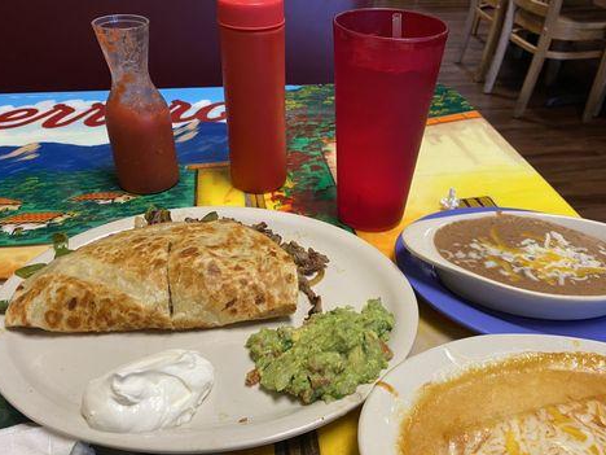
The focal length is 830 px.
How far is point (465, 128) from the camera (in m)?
0.896
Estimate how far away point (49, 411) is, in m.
0.496
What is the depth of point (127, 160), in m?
0.721
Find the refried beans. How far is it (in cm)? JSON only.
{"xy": [536, 257], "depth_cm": 61.1}
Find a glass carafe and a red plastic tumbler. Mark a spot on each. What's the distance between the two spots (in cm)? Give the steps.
Glass carafe: pixel (136, 108), depth ≈ 70.0 cm
Red plastic tumbler: pixel (381, 108), depth ≈ 63.8 cm
Offset in the image plane ≈ 20.4 cm
Depth offset = 70.0 − 63.8 = 6.2 cm
Total distance = √(offset in the image plane² + depth offset²) = √(20.4² + 6.2²) = 21.3 cm
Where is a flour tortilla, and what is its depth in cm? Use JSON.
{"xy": [161, 280], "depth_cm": 58.7}
